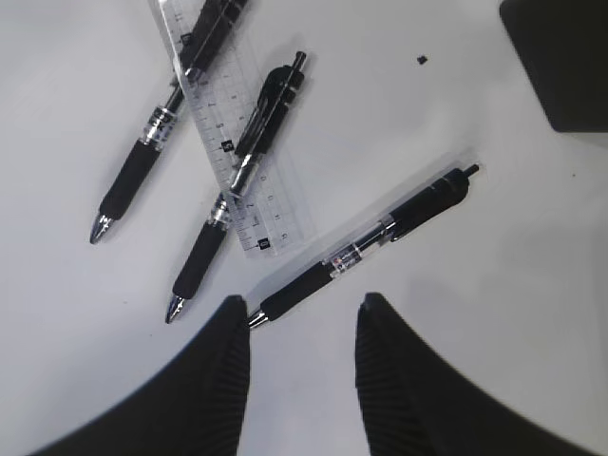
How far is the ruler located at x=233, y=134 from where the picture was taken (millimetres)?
The camera is separated from the ruler located at x=233, y=134 by 222 mm.
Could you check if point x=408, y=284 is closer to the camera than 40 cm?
yes
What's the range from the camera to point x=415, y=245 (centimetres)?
The z-distance from the camera to point x=415, y=245 is 24.7 cm.
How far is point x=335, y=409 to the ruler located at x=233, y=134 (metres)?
distance from point x=335, y=409 to the ruler located at x=233, y=134 is roughly 0.157 m
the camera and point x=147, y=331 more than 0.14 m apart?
yes
